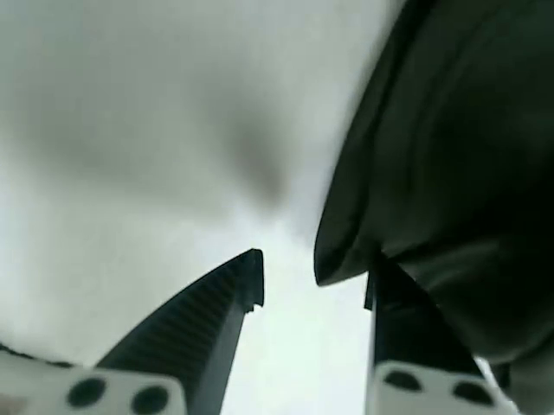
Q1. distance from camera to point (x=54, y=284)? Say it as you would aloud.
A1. Fifteen centimetres.

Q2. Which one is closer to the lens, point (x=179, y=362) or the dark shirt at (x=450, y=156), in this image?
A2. Point (x=179, y=362).

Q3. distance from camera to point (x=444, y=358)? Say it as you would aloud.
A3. Eight centimetres.

